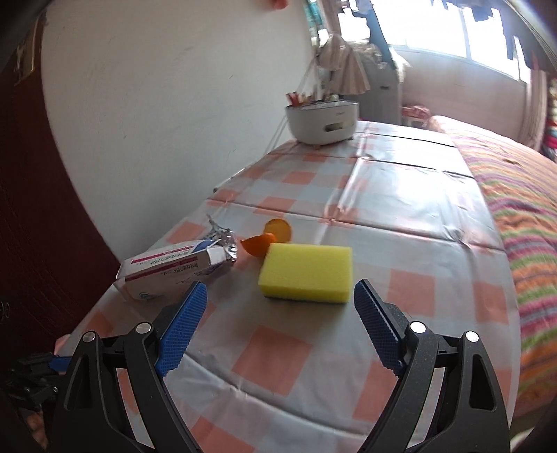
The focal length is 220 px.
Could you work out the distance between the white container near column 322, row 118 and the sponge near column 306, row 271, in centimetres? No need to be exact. roughly 44 cm
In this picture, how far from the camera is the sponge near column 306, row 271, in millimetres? roughly 199 mm
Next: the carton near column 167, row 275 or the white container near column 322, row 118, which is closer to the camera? the carton
